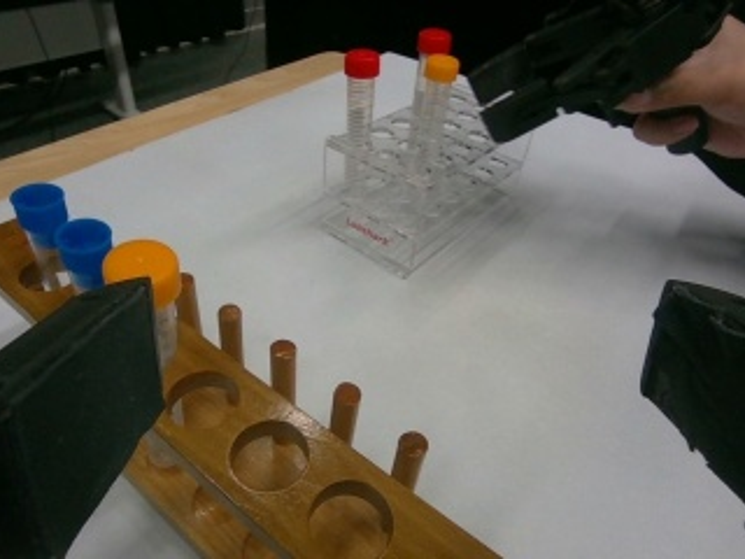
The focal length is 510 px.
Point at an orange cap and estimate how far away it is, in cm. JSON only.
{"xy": [138, 259], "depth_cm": 14.6}
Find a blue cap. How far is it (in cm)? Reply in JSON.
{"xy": [40, 196], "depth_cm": 17.7}
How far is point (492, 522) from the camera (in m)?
0.223
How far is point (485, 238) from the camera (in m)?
0.384
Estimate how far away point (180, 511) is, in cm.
20.1
